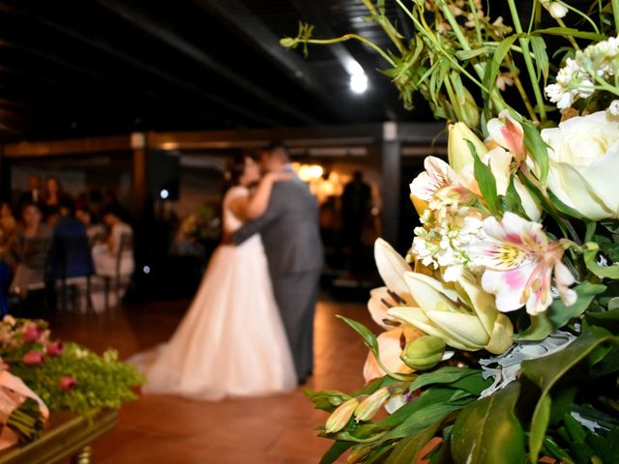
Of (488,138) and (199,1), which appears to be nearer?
(488,138)

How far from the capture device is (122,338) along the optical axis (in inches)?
212

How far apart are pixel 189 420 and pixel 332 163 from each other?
7575 millimetres

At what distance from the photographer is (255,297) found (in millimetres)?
3979

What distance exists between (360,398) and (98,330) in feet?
18.6

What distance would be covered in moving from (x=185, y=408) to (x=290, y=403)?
0.67 metres

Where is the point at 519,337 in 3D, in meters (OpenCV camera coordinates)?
(0.18, 0.09, 0.49)

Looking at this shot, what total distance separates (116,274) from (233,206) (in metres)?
3.71

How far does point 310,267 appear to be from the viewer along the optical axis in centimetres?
410

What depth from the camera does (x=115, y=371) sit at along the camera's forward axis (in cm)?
162

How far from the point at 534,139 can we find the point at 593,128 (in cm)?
9

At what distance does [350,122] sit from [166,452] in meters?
8.06

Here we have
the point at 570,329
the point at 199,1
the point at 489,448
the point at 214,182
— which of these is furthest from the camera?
the point at 214,182

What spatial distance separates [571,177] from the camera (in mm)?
454

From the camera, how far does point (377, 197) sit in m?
10.2

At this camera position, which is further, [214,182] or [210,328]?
[214,182]

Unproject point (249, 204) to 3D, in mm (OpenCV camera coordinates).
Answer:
(-441, -201, 4062)

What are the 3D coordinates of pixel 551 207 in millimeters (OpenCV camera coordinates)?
(219, -22, 502)

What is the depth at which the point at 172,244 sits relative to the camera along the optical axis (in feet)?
29.3

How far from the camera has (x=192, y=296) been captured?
833cm

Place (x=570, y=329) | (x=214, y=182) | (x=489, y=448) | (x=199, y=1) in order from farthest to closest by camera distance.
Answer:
(x=214, y=182)
(x=199, y=1)
(x=570, y=329)
(x=489, y=448)

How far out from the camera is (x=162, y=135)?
28.5ft
